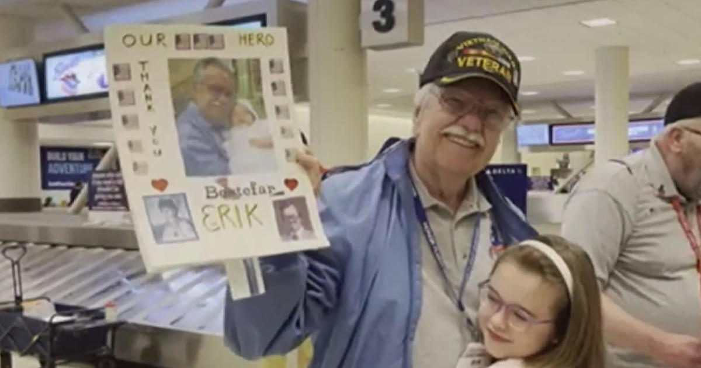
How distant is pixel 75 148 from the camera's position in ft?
69.1

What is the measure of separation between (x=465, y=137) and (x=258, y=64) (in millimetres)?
417

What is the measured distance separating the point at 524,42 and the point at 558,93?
7.01 metres

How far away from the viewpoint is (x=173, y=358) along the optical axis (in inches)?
160

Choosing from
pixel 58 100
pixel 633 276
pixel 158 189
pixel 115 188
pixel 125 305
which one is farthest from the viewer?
pixel 58 100

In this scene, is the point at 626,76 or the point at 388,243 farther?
the point at 626,76

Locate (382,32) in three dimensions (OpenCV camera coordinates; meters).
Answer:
(0.19, -0.89, 4.80)

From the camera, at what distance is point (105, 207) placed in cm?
583

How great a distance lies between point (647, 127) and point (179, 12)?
920 centimetres

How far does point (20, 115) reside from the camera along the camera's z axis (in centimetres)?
816

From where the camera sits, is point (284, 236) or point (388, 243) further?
point (388, 243)

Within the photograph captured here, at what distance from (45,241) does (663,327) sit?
17.5ft

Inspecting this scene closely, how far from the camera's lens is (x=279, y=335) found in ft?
4.43

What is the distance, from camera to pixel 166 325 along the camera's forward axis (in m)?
4.11

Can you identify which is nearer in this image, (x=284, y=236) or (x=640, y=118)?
(x=284, y=236)

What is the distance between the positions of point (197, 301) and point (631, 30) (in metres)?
6.50

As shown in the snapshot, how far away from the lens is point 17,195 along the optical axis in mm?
9125

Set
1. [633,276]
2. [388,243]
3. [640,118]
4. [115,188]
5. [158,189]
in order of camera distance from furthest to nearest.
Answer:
[640,118]
[115,188]
[633,276]
[388,243]
[158,189]

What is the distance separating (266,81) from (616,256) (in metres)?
1.16

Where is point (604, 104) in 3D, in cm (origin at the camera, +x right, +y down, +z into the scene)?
(344, -107, 1106)

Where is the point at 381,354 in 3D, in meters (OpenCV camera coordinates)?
(0.05, 0.29, 1.40)

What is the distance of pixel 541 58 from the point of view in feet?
36.4

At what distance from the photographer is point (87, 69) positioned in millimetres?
7020
